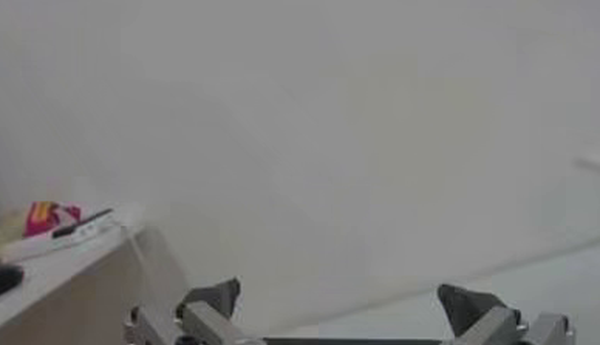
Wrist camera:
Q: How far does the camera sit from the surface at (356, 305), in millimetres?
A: Around 670 mm.
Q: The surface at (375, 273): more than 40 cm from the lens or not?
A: yes
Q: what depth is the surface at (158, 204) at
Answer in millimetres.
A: 677 mm, roughly.
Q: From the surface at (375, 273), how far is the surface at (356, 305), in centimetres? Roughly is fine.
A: Straight line: 5 cm.
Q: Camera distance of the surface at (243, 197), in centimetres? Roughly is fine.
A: Approximately 66 cm.
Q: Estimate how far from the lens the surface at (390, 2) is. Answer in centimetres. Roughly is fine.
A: The depth is 59 cm.
